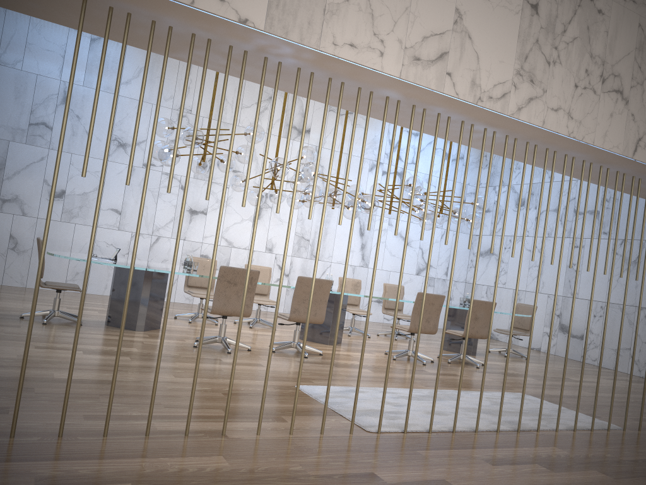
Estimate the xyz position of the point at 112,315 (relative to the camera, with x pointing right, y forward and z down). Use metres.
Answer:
(-2.69, 7.14, 0.93)

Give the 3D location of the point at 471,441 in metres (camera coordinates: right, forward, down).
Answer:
(1.14, 4.30, 1.53)

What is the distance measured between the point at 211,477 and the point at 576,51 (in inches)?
165

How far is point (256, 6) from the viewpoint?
3.31 metres

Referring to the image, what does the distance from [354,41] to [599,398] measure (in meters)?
5.87

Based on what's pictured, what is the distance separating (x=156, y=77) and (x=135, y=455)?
9.14 meters

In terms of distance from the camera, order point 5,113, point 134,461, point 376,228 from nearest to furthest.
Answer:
point 134,461, point 5,113, point 376,228

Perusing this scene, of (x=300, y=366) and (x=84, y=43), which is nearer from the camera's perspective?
(x=300, y=366)

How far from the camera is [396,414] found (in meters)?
4.69

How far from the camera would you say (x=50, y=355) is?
5.06 meters

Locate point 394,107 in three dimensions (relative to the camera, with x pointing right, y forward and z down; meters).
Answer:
(0.57, 4.48, -1.08)

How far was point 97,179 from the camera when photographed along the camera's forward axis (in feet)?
34.0

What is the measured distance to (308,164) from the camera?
774 centimetres

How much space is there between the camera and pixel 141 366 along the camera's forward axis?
5.16m

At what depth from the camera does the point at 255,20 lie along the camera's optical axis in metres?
3.31

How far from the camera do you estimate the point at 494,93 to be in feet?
13.7

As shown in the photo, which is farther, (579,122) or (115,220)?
(115,220)

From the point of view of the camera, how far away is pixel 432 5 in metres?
3.89

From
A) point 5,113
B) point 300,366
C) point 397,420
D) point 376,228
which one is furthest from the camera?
point 376,228

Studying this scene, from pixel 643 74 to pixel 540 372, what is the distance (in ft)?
17.2

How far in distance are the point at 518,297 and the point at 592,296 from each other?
8028mm

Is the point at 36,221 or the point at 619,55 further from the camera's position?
the point at 36,221

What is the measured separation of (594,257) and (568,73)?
7812mm
